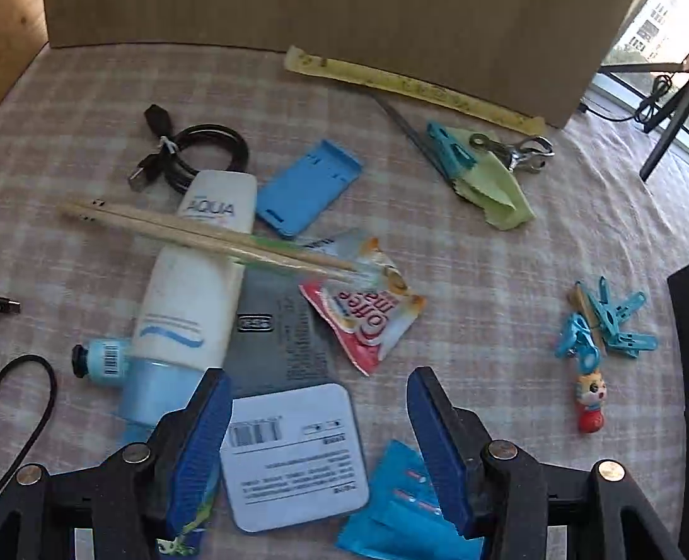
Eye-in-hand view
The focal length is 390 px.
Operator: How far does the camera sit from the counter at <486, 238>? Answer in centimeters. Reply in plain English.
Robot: In this image, the depth of the counter at <486, 238> is roughly 29.9 cm.
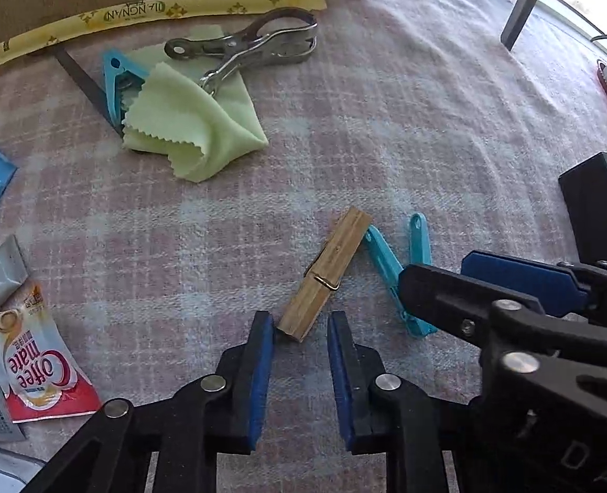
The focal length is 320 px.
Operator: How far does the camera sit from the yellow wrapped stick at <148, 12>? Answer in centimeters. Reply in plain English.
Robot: In this image, the depth of the yellow wrapped stick at <148, 12> is roughly 15.8 cm.
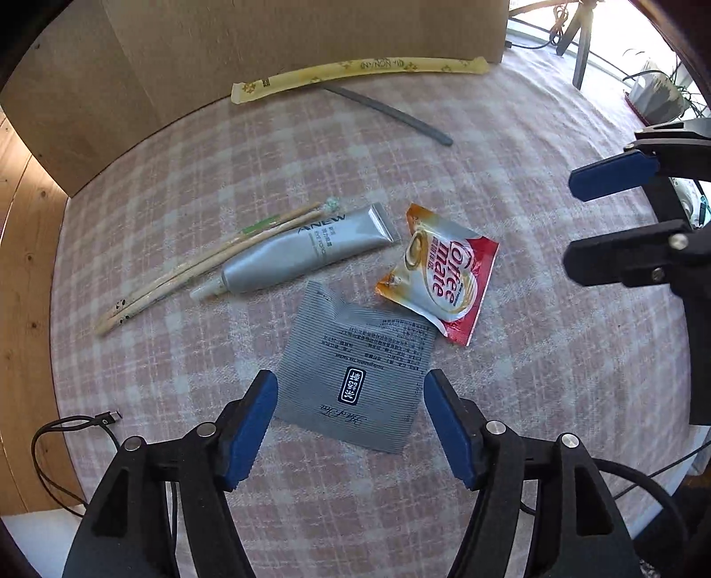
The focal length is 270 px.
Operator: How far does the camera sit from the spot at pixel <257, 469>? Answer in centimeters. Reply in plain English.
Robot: In this image, the depth of the spot at pixel <257, 469> is roughly 13.8 cm.
